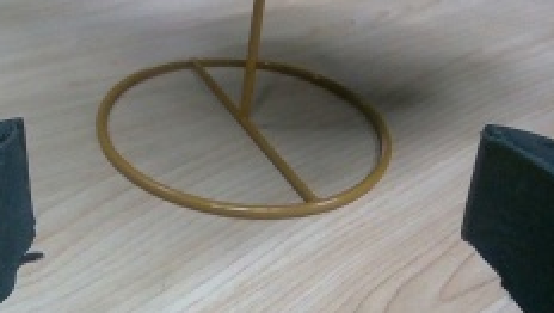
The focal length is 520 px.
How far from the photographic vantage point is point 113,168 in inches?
9.61

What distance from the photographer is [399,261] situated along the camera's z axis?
221 millimetres

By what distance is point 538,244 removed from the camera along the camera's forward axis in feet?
0.284

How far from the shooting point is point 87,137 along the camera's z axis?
26.2 cm

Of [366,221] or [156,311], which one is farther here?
[366,221]

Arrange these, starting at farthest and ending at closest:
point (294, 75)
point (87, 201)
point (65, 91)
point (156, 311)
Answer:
1. point (294, 75)
2. point (65, 91)
3. point (87, 201)
4. point (156, 311)

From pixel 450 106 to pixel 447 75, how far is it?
50 millimetres

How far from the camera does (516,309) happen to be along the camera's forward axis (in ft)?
0.687

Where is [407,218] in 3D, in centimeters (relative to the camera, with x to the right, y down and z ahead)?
(5.7, 2.8, 24.5)

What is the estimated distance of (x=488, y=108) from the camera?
1.143ft

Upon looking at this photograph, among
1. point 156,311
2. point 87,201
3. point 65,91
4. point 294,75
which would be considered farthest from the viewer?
point 294,75

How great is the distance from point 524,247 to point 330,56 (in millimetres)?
313

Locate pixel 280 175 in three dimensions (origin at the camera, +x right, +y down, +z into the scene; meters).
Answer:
(0.001, 0.009, 0.258)

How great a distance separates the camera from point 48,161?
24.0cm

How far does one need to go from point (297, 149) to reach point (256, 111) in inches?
1.69

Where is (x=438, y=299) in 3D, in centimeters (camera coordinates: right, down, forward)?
(5.9, 5.3, 20.7)

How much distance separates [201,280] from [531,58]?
35.0cm

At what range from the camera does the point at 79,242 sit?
0.659ft

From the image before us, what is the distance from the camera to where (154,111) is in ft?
0.959

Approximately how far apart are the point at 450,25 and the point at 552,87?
0.122 m

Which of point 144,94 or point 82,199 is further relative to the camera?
point 144,94

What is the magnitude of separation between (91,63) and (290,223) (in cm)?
18.8

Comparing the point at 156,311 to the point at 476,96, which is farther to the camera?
the point at 476,96
